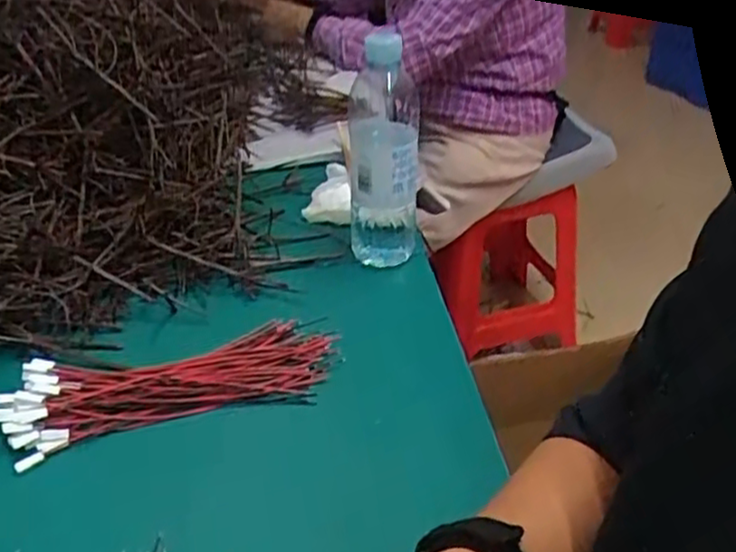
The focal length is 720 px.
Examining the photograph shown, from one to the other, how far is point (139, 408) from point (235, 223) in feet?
0.909

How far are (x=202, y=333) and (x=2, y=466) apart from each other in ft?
0.693

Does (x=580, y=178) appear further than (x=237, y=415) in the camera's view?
Yes

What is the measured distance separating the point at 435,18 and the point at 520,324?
2.392 ft

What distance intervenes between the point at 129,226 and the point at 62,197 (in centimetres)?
6.7

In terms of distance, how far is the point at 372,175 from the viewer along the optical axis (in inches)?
27.15

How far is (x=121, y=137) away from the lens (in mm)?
724

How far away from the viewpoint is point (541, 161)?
4.980 ft

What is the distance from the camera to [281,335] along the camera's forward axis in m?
0.627

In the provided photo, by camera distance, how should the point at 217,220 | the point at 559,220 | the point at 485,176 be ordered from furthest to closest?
1. the point at 559,220
2. the point at 485,176
3. the point at 217,220

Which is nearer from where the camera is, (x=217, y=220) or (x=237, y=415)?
(x=237, y=415)

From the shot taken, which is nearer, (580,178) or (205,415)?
(205,415)

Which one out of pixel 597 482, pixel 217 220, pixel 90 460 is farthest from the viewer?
pixel 217 220

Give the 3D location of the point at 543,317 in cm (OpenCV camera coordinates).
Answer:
(41.3, 9.7, 169.4)

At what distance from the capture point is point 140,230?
694 mm

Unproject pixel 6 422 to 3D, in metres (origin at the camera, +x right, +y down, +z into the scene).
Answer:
(-0.268, 0.109, 0.535)

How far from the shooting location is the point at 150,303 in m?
0.674

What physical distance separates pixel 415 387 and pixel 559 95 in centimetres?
109.6

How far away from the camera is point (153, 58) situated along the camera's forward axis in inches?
33.36

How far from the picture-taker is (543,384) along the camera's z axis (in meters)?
1.307

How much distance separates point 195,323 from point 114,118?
8.33 inches

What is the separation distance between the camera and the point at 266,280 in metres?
0.717

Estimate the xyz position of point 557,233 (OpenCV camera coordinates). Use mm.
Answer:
(418, -93, 1591)
